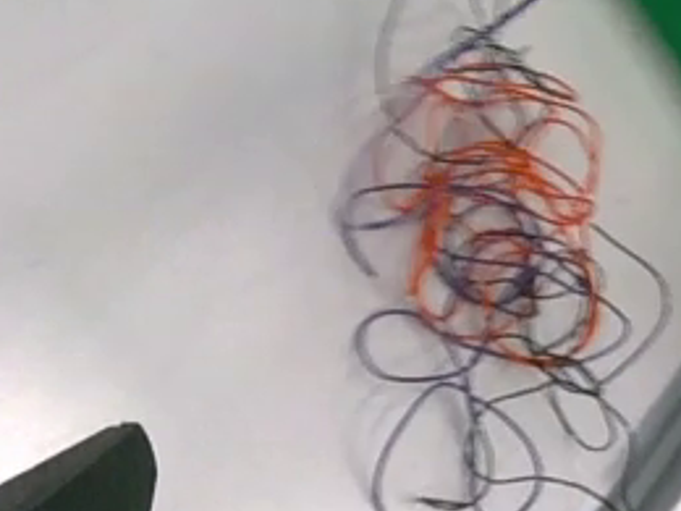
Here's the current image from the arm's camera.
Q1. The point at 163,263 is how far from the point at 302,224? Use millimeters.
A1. roughly 61 mm

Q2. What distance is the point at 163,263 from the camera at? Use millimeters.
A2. roughly 389 mm

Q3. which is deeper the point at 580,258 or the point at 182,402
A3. the point at 580,258

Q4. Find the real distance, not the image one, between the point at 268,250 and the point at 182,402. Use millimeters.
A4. roughly 71 mm

